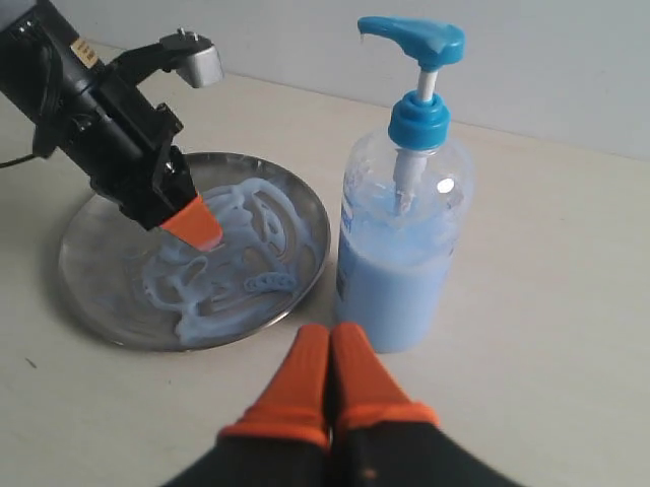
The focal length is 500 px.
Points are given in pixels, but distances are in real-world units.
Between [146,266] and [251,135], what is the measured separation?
229 millimetres

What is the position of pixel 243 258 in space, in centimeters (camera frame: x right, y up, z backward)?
(-7.9, -3.3, -49.5)

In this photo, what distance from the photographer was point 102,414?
0.386m

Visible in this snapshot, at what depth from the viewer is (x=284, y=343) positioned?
430 millimetres

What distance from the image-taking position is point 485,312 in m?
0.455

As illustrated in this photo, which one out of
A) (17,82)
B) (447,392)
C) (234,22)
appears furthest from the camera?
(234,22)

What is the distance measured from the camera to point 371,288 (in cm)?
36.5

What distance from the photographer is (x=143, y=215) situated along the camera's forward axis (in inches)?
14.36

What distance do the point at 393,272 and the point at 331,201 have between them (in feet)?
0.733

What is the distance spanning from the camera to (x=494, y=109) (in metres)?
0.630

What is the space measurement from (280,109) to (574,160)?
37.6 centimetres

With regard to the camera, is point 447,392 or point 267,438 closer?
point 267,438

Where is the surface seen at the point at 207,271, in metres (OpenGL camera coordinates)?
(-0.112, -0.045, -0.483)

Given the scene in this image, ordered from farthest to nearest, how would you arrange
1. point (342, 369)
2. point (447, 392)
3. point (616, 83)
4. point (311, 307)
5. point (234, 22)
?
1. point (234, 22)
2. point (616, 83)
3. point (311, 307)
4. point (447, 392)
5. point (342, 369)

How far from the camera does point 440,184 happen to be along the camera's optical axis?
1.038 feet

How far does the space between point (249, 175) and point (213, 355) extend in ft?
0.752

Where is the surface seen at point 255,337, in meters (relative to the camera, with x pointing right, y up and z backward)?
(-0.059, -0.098, -0.435)

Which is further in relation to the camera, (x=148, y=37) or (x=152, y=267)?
(x=148, y=37)

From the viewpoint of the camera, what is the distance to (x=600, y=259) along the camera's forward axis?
50.2 cm

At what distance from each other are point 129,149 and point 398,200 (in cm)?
18.6

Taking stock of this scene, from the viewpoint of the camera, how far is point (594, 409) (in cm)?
39.6

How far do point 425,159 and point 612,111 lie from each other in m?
0.394

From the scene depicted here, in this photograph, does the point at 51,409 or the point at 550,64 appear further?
the point at 550,64
